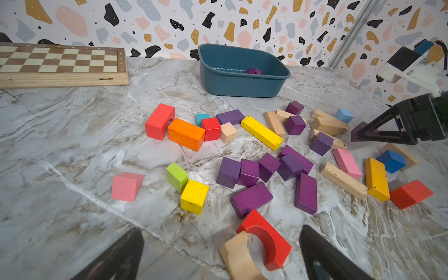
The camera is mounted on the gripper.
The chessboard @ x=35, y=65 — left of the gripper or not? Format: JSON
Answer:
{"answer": true}
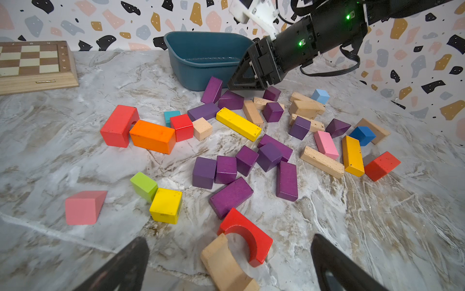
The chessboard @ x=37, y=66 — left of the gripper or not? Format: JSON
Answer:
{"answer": true}
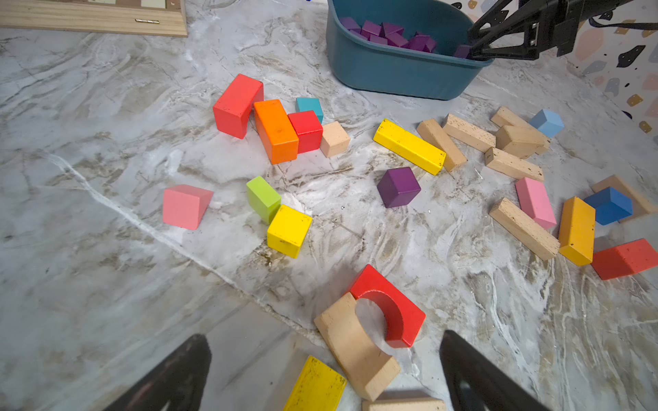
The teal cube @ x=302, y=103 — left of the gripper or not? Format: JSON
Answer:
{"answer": true}
